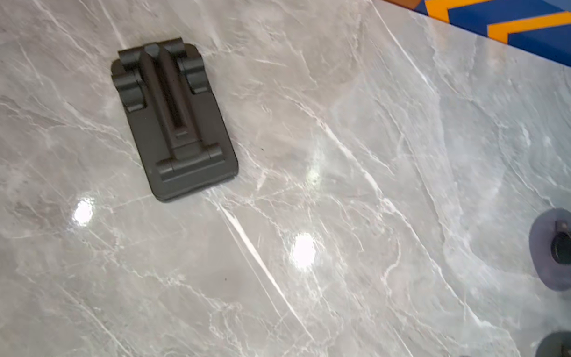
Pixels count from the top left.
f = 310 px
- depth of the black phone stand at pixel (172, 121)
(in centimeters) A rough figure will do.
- Approx. 24 cm
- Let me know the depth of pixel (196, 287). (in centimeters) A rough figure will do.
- Approx. 25 cm
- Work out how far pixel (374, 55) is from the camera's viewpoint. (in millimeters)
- Approx. 320 mm
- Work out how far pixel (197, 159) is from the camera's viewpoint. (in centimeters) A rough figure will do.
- Approx. 24 cm
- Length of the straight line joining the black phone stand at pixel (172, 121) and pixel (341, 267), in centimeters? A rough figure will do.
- Approx. 18 cm
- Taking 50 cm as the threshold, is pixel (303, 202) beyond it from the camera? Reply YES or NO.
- NO
